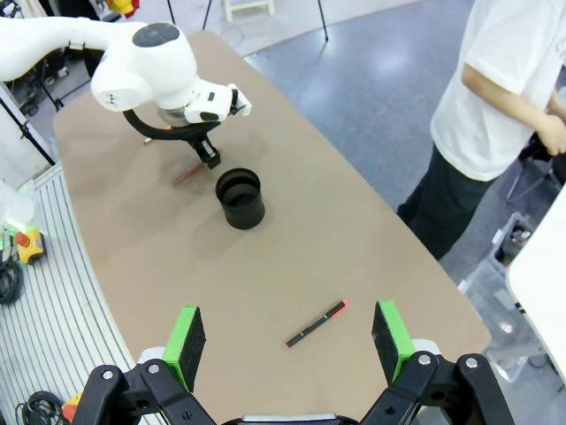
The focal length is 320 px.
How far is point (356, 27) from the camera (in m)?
2.417
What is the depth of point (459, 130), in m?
0.685
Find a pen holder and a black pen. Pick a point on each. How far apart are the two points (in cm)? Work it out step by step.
Pen holder: at (239, 186), depth ≈ 60.8 cm
Black pen: at (342, 305), depth ≈ 56.2 cm
Gap in the image plane ≈ 29.0 cm
Depth gap = 60.8 - 56.2 = 4.6 cm
Straight-line distance = √(gap in the image plane² + depth gap²) = √(29.0² + 4.6²) = 29.4 cm
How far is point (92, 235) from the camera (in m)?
0.642
